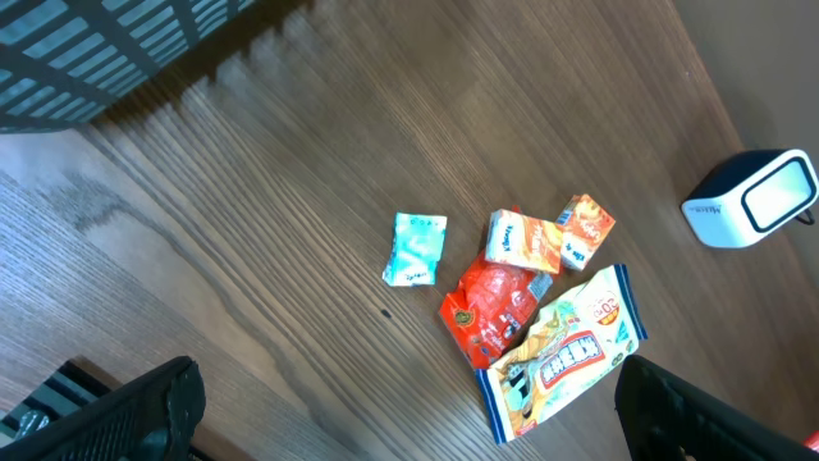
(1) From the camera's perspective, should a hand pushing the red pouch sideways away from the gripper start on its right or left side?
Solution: Left
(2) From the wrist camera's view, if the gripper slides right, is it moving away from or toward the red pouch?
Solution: Toward
